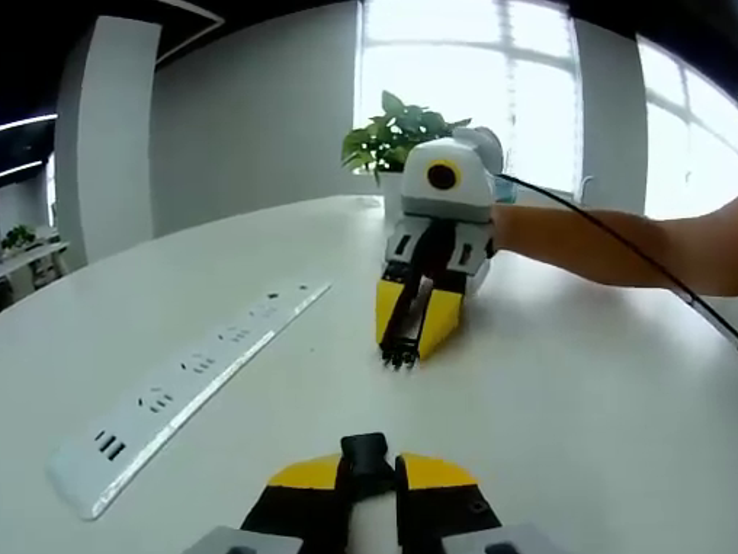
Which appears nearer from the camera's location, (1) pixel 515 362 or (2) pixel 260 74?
(1) pixel 515 362

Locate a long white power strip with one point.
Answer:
(185, 384)

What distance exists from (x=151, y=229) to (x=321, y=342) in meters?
2.683

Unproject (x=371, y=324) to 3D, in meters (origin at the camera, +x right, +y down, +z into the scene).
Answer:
(0.002, 0.038, 0.245)

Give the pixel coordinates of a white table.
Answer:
(583, 428)

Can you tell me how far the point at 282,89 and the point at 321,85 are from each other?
35.2 cm

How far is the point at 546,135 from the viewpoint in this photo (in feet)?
6.185

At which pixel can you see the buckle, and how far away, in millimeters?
(365, 452), 115 millimeters

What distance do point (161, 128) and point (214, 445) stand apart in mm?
3680

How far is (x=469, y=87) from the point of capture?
193.8cm

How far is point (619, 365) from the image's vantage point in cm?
18.1

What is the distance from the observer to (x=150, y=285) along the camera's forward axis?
33.6 centimetres

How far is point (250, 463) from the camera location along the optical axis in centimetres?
11.3

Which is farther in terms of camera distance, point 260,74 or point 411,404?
point 260,74

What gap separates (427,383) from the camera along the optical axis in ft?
0.573

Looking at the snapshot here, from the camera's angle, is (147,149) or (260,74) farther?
(260,74)

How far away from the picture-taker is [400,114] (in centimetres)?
81.2

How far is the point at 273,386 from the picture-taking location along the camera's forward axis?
0.169 meters

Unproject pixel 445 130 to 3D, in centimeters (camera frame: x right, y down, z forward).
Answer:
(21.1, -41.4, 77.6)

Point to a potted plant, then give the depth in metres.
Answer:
(394,134), 0.800 metres

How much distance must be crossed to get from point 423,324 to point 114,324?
29.6 cm
